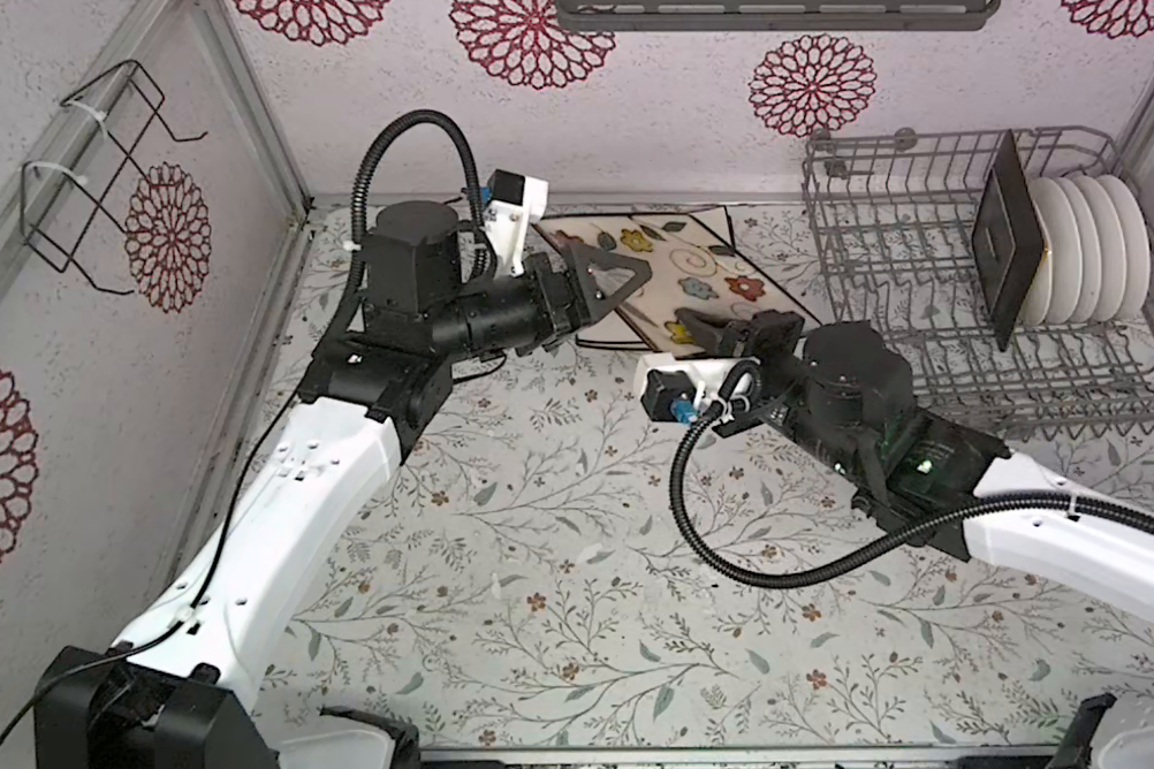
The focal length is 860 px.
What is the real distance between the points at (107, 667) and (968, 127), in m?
1.119
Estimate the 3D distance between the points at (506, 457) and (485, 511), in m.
0.067
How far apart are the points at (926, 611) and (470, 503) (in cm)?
49.2
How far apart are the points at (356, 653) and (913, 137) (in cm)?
94.0
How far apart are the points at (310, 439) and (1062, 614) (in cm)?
74.8
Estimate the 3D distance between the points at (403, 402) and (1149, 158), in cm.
108.0
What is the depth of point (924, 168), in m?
1.245
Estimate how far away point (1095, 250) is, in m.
0.974
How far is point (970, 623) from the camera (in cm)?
86.0
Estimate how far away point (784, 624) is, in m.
0.859
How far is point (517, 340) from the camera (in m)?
0.667
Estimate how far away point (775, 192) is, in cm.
126.5
